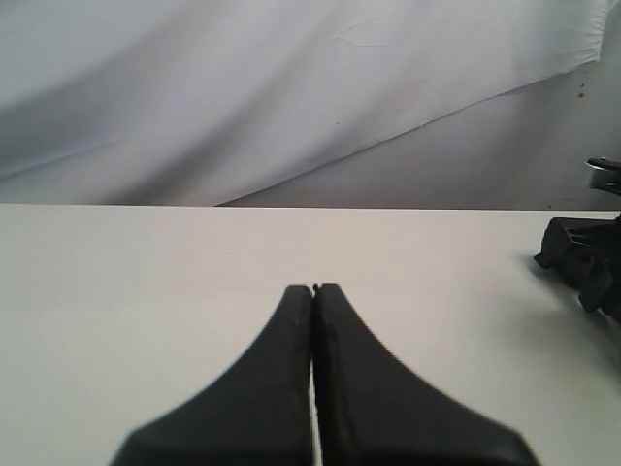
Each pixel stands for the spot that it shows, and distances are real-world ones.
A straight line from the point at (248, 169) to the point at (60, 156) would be 13 inches long.
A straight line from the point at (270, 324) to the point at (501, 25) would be 39 inches long.
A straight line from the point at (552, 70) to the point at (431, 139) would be 11 inches long.
